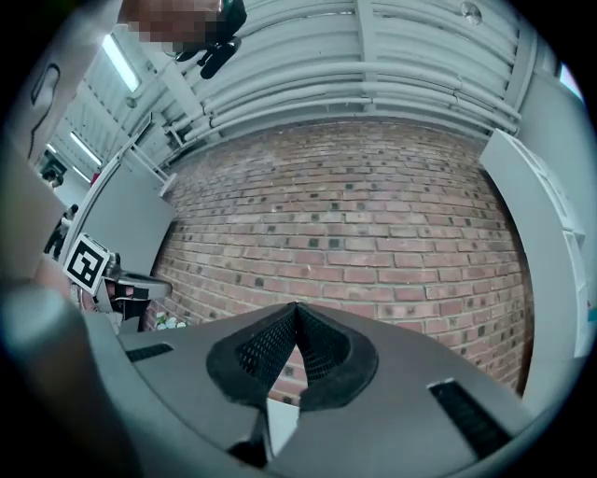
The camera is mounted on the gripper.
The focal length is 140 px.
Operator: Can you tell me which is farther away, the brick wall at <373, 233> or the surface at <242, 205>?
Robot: the surface at <242, 205>
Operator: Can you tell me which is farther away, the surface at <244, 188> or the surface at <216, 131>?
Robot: the surface at <216, 131>
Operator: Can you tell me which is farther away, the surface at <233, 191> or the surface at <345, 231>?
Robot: the surface at <233, 191>
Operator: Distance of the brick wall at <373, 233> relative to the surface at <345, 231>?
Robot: 10.9cm
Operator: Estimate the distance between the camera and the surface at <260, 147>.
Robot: 99.9cm
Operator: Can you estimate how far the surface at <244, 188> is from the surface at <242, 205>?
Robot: 14.4cm
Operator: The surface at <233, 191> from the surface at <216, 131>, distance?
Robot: 99.1cm
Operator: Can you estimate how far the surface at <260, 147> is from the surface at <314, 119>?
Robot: 55.6cm
